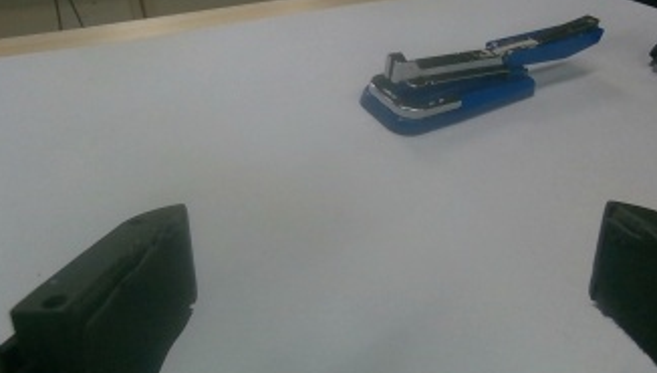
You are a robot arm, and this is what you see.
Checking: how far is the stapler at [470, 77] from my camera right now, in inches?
Approximately 11.8 in
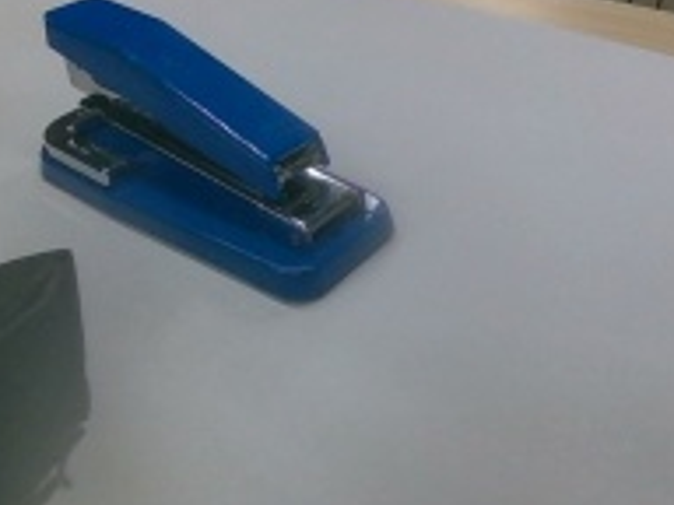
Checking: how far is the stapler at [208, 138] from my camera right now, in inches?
Approximately 9.2 in
